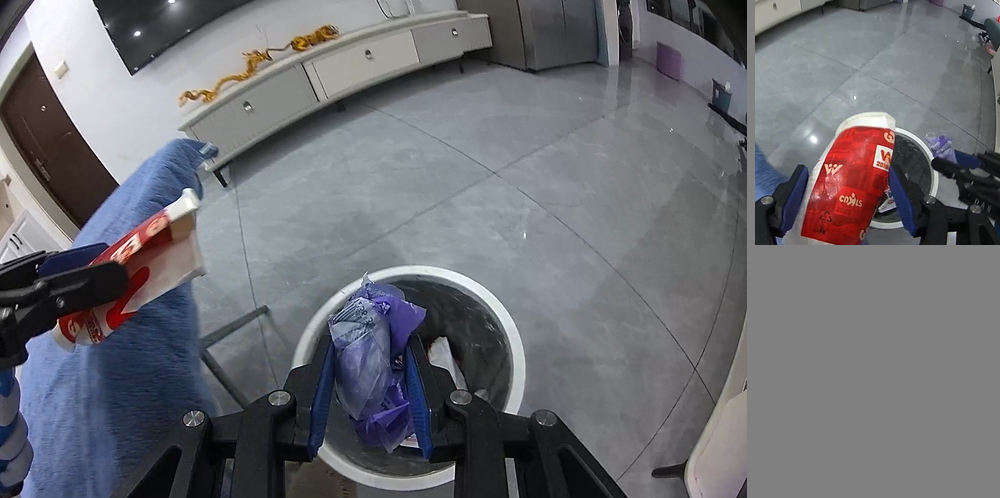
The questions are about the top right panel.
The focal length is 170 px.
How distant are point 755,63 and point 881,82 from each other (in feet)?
2.877

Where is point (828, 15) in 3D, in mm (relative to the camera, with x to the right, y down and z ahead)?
(-455, -1121, 1418)

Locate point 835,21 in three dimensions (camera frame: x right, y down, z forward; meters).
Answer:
(-0.362, -0.979, 1.344)

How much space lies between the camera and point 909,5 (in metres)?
2.098

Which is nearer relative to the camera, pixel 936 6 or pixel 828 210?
pixel 828 210

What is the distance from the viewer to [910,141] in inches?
16.95

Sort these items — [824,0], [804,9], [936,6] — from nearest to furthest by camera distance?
[804,9], [824,0], [936,6]

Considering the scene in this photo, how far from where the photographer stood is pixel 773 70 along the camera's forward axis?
85.0 cm

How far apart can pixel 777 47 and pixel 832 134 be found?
883 millimetres

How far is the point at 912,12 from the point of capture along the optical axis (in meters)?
1.889

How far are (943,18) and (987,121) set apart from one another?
1.994 m

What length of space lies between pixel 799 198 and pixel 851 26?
4.985 ft

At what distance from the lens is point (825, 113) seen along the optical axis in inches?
29.12

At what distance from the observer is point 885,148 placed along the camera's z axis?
0.128 meters

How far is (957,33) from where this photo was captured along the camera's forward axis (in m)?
1.767

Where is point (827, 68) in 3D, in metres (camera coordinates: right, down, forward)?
(-0.291, -0.321, 0.918)

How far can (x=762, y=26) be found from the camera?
0.916 metres

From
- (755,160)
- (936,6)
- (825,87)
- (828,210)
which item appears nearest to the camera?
(828,210)

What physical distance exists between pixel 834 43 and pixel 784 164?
920 mm

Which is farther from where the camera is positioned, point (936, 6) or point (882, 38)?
point (936, 6)

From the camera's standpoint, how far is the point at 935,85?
99.8 cm

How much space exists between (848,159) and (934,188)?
321 millimetres

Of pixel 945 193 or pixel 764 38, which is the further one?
pixel 764 38
